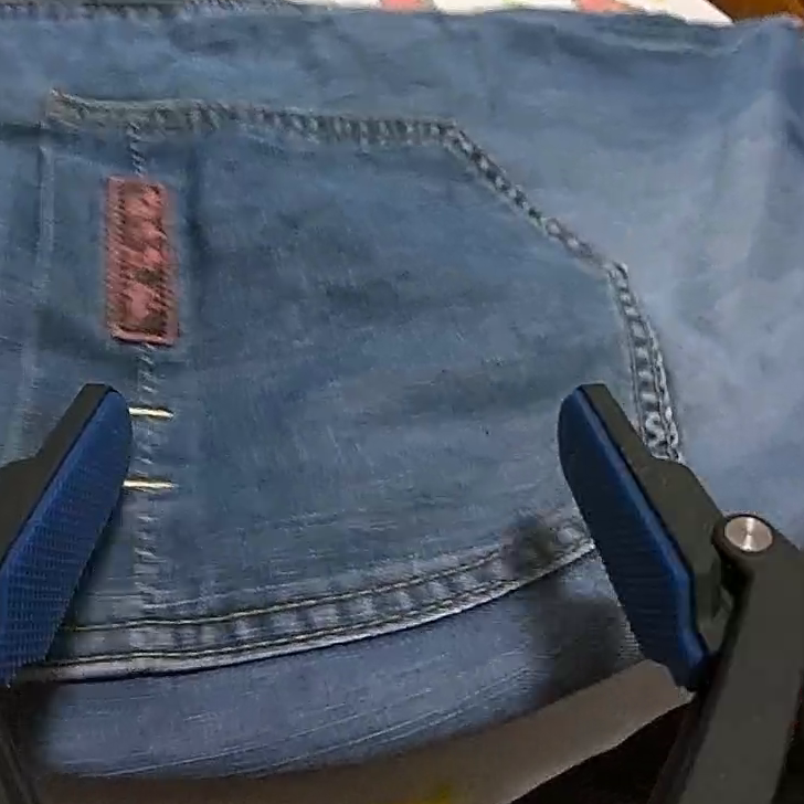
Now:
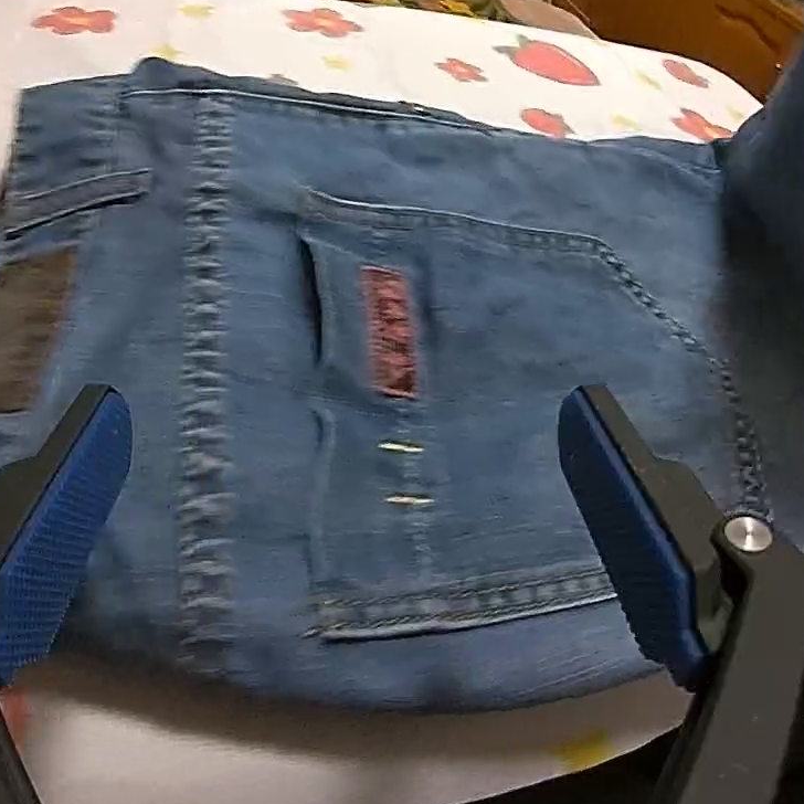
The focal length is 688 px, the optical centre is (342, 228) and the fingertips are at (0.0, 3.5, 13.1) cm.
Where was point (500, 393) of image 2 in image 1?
[287, 328]
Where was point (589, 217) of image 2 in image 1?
[436, 96]
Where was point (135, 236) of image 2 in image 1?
out of view
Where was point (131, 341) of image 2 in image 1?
out of view
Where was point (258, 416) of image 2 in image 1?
out of view
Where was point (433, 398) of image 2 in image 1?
[192, 341]
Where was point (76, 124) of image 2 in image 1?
out of view
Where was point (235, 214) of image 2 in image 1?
out of view
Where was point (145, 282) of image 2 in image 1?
out of view
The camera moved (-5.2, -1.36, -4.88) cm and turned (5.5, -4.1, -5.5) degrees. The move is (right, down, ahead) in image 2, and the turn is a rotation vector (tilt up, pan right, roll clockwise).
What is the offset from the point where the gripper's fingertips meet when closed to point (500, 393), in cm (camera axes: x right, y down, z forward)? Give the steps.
Match in image 1: (287, 328)
Lens distortion: small
With the camera's turn undone = (287, 328) rotated by (-5.5, 4.1, 5.5) degrees = (323, 393)
Shift in x = 323 - 500 = -177 px
Pixels from centre = 323 - 342 = -19 px
Depth = (focal length * move right - pixels from centre * move ahead) / shift = (688 * (-5.2) - (-19) * (-4.88)) / (-177) = (-3577.6 - 92.72) / (-177) = -3670.32 / (-177) = 20.7 cm
Right of the camera: about 4.9 cm
Down from the camera: about 5.1 cm
Offset = (right, down, depth) - fingertips = (4.9, 5.1, 20.7) - (0.0, 3.5, 13.1) = (4.9, 1.6, 7.6) cm
Would closing now pinch that exact spot? no
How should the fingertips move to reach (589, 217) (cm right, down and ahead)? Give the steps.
Match in image 1: (436, 96)
Lens distortion: too large to triangulate
Depth: about 27.3 cm
Right of the camera: about 10.3 cm
Down from the camera: about -0.5 cm
Offset = (right, down, depth) - fingertips = (10.3, -0.5, 27.3) - (0.0, 3.5, 13.1) = (10.3, -4.0, 14.2) cm
Would closing now pinch that exact spot? no
